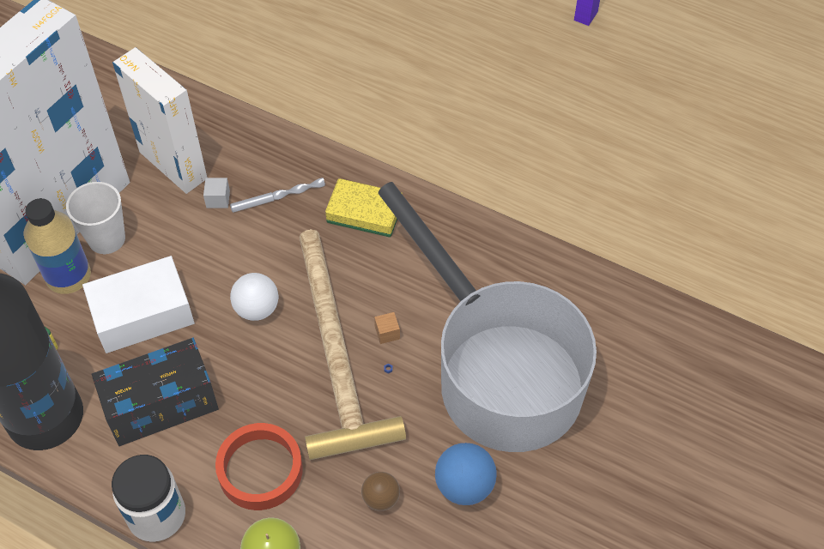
Operator: Would a ruler show the ball at column 465, row 473 as wider than 0.03 metres?
Robot: yes
Operator: How much distance separates the camera from the pot? Answer in a sentence.
Robot: Measured from the camera, the pot is 1.40 metres away.
Operator: how far away is the drill bit from the camera in this shot
Answer in a sentence.
Robot: The distance between the lens and the drill bit is 1.52 metres.
